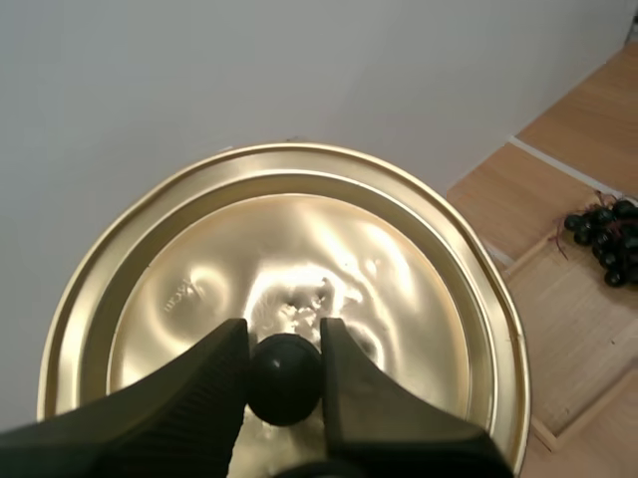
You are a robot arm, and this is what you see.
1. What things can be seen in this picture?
There is a round gold metal dish or lid, a dark gripper with a small dark ball, a bunch of dark grapes, a wooden tray and a plain pale surface.
2. Estimate the real-world distance between the gold lid near column 280, row 300 and the surface at column 480, row 308. In inches, please.
2.8
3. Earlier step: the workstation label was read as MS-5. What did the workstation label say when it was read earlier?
It said MS-5.
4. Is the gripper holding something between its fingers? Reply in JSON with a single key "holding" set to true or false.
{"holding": true}
5. 3 inches — is the gold lid near column 280, row 300 closer than that to the camera?
no
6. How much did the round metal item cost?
The photo doesn't show its price, so I can't tell.
7. Would the surface at column 22, row 173 be farther from the viewpoint than the surface at column 593, row 177?
no
8. Distance of the surface at column 489, row 77 from the lens, in inches?
17.5
